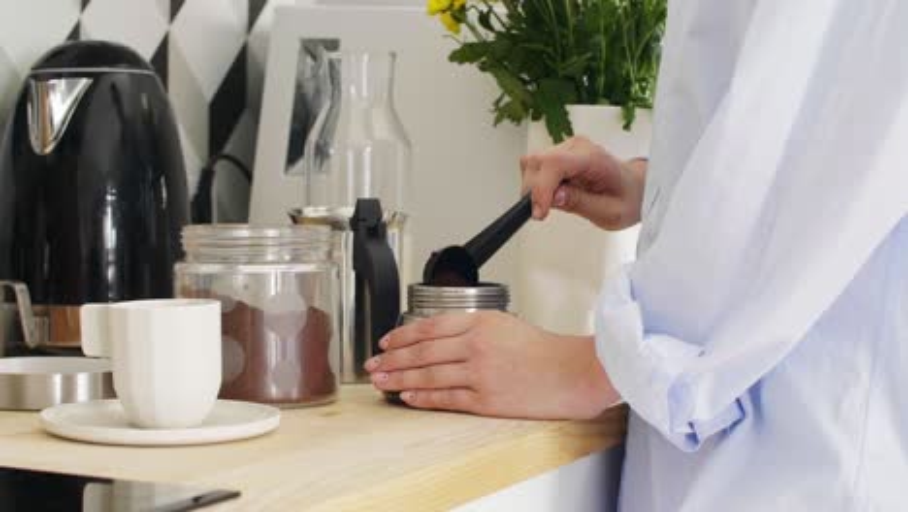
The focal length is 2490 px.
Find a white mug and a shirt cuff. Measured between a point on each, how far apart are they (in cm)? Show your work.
White mug: at (160, 357), depth ~ 152.7 cm
Shirt cuff: at (652, 371), depth ~ 154.0 cm
Offset across the image ~ 30.4 cm
Depth offset = 154.0 - 152.7 = 1.3 cm
Total distance = sqrt(offset across the image**2 + depth offset**2) = sqrt(30.4**2 + 1.3**2) = 30.4 cm
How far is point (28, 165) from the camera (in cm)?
184.9
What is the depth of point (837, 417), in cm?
154.0
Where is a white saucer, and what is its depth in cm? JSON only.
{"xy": [123, 433], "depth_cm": 150.6}
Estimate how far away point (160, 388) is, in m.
1.523
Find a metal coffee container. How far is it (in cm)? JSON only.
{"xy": [449, 303], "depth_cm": 176.3}
